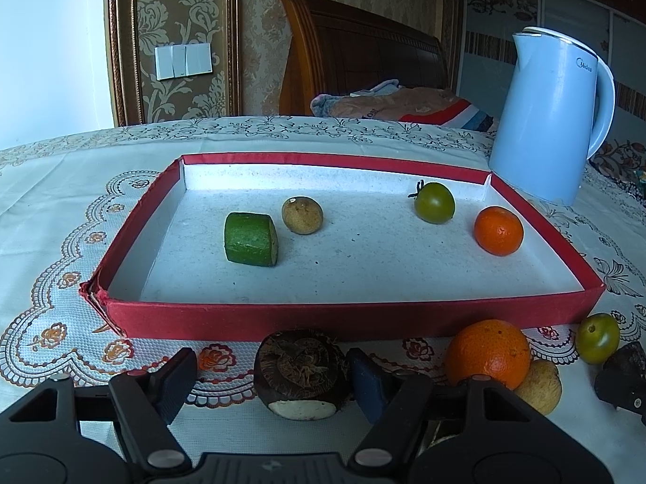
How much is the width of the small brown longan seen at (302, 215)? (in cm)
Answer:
approximately 3.0 cm
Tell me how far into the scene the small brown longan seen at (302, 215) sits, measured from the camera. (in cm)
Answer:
approximately 24.2 cm
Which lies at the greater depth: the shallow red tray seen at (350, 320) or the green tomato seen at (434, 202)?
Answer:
the green tomato
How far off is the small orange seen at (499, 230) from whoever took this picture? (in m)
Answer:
approximately 0.230 m
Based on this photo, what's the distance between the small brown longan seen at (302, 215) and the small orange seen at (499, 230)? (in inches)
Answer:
approximately 6.1 in
